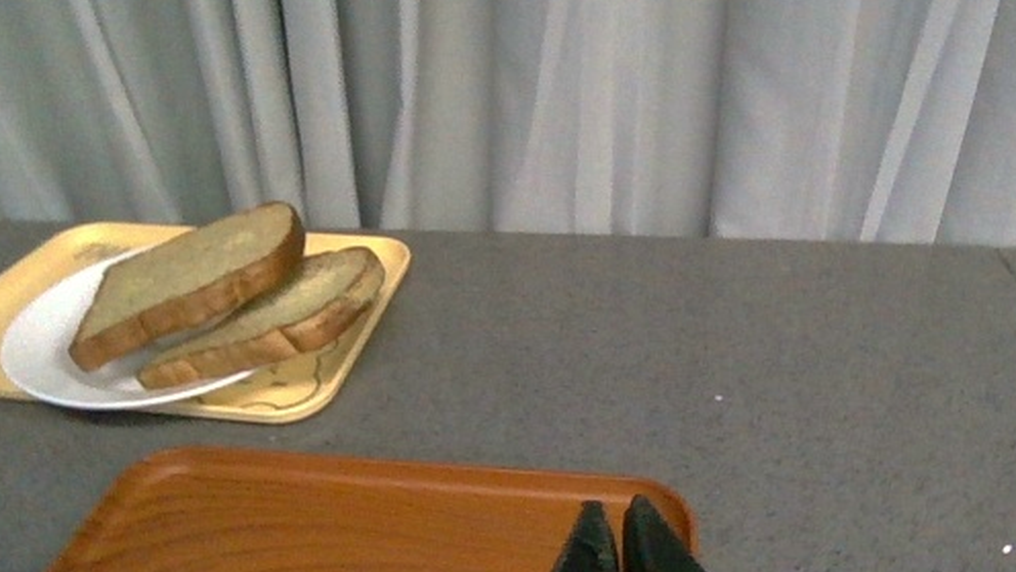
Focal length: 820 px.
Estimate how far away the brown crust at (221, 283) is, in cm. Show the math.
True size ≈ 15.1 cm
Opposite edges: (76, 362), (303, 240)
Size in the image = √((303 - 76)² + (362 - 240)²) = 258 px
Depth = focal length × true size / size in the image = 820 × 15.1 / 258 = 48.0 cm
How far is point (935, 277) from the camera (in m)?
0.63
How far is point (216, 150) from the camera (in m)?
0.69
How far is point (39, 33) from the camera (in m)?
0.65
